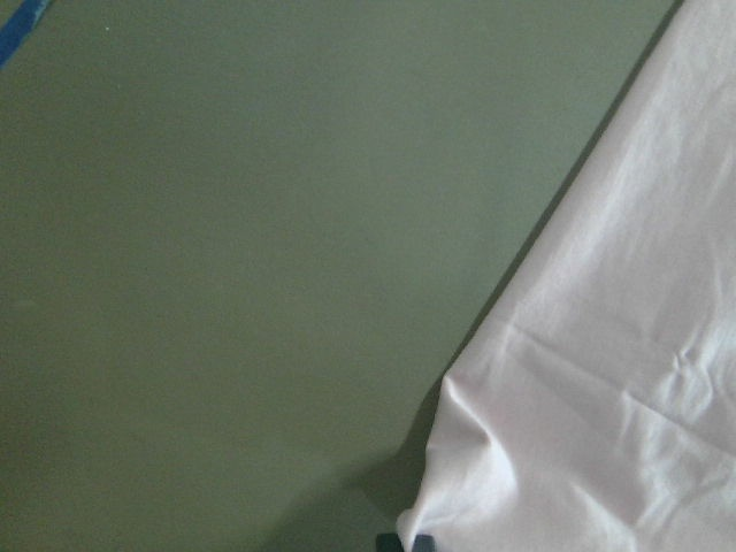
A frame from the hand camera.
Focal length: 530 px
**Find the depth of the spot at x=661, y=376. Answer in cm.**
19.7

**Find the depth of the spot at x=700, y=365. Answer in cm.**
19.7

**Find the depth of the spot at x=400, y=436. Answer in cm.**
19.3

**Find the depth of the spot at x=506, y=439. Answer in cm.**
19.3

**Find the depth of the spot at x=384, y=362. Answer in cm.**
19.5

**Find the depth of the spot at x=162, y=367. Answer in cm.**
19.2

